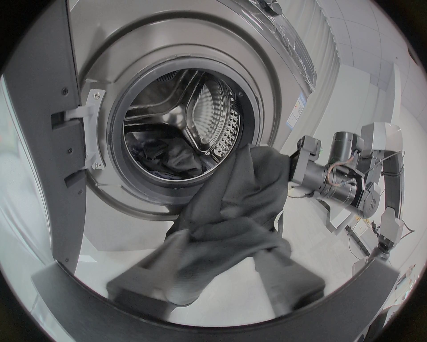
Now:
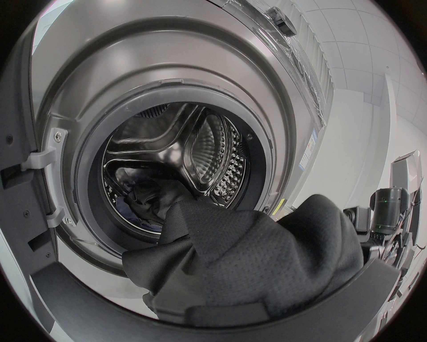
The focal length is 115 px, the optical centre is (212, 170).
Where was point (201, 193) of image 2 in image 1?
[203, 152]
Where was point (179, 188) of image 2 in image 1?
[184, 144]
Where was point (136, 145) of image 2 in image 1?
[141, 111]
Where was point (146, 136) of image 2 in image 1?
[149, 102]
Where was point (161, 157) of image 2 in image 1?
[165, 120]
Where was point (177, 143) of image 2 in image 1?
[179, 107]
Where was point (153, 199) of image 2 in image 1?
[161, 154]
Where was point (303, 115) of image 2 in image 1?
[288, 79]
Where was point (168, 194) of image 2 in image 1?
[175, 147]
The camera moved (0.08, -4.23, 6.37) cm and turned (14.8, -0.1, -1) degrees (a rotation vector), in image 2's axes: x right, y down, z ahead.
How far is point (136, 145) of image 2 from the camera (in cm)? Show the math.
Match in image 1: (141, 111)
Lens distortion: too large to triangulate
Depth by eye ≈ 33.1 cm
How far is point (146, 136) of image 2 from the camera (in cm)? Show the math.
Match in image 1: (149, 102)
Lens distortion: too large to triangulate
Depth by eye ≈ 33.5 cm
